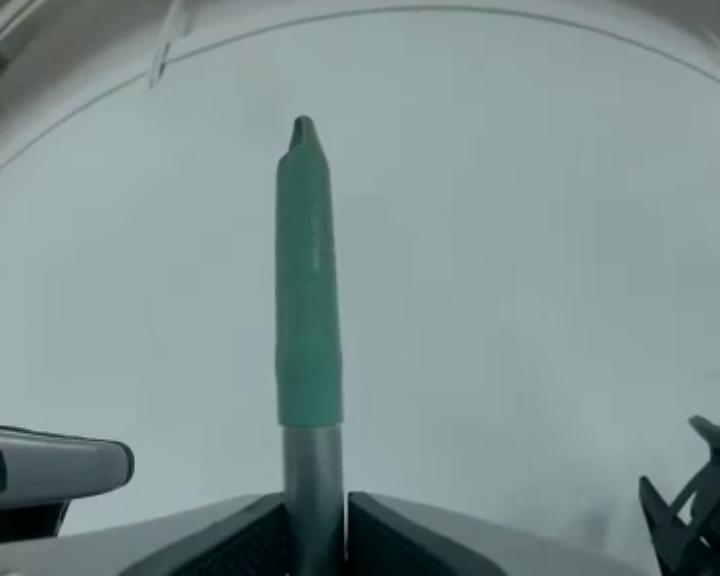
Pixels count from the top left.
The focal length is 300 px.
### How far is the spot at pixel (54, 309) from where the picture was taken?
56.5cm

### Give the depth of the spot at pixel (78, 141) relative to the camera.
72.0cm

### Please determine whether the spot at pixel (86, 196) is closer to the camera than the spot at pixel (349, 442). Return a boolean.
false

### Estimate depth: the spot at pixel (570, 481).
44.3cm

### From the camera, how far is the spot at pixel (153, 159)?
66.6cm

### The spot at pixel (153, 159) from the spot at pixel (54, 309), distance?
48.2cm

